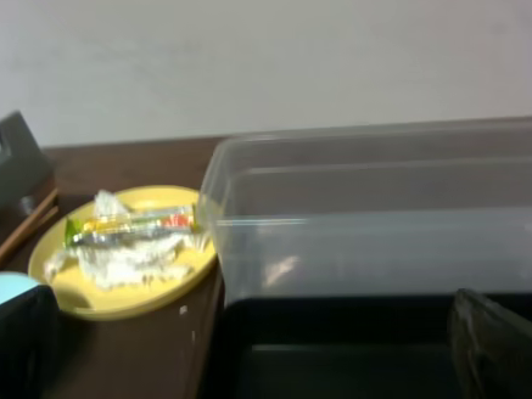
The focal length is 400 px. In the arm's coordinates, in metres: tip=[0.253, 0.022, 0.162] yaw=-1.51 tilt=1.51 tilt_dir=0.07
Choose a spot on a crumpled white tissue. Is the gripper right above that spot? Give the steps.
Crumpled white tissue: pixel (126, 264)
Going straight down, the gripper lands: below the image
Error right in the image ≈ -0.134 m
Error up in the image ≈ 0.211 m
Image right, in the arm's axes = (cos(yaw), sin(yaw)) = (cos(-1.51), sin(-1.51)) = (0.061, -0.998)
Image up, in the arm's axes = (-sin(yaw), cos(yaw)) = (0.998, 0.061)
Move = error right × image right + error up × image up = -0.134 × (0.061, -0.998) + 0.211 × (0.998, 0.061) = (0.202, 0.147) m
Target = tip + move = (0.253, 0.022) + (0.202, 0.147) = (0.455, 0.169) m
Distance to move = √(0.202² + 0.147²) = 0.250 m
Lined up (within 0.02 m)? 0.250 ≥ 0.02, so no
